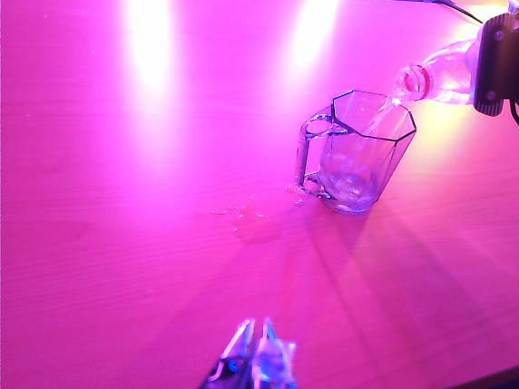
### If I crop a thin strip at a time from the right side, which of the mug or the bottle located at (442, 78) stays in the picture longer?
the mug

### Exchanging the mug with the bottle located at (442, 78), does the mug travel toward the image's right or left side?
right

